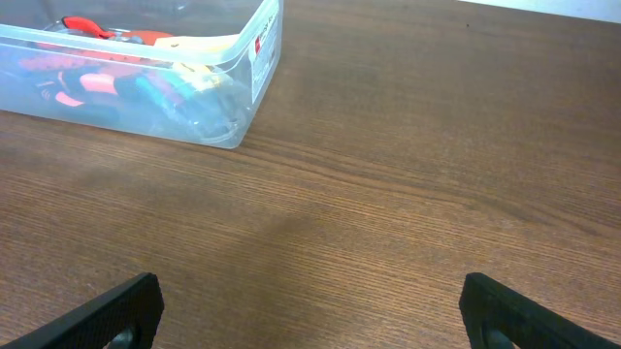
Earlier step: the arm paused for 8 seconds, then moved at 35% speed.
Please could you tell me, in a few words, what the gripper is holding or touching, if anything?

Nothing visible

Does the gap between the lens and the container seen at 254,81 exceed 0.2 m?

Yes.

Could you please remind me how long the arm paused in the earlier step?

The arm paused for 8 seconds.

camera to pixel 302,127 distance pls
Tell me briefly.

0.305 m or so.

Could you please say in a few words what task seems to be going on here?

Unclear, possibly tabletop pick-and-place

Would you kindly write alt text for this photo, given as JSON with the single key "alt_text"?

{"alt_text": "A clear plastic bin of colourful items on a brown wood-grain surface, with two dark gripper tips at the lower corners."}

